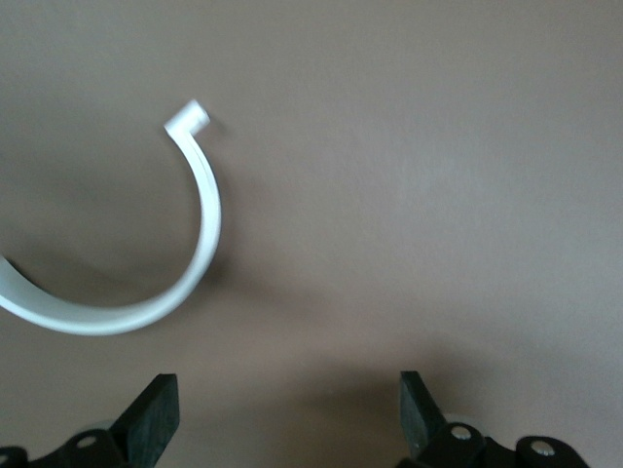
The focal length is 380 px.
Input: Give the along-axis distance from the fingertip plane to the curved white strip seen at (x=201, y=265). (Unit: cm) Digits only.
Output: 9.0
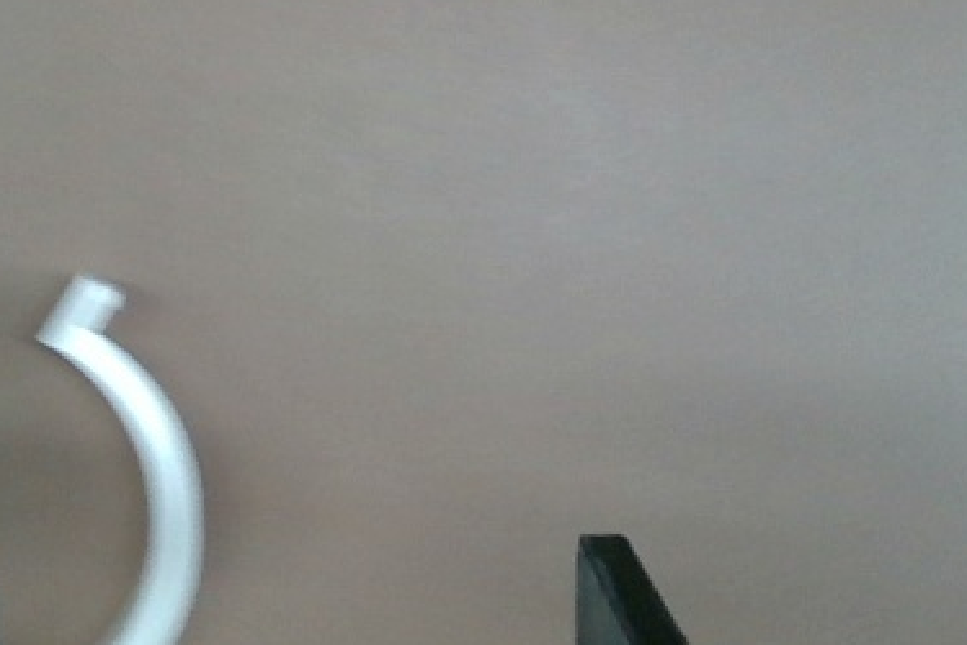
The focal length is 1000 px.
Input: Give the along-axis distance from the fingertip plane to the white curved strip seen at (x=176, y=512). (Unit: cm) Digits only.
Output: 17.7
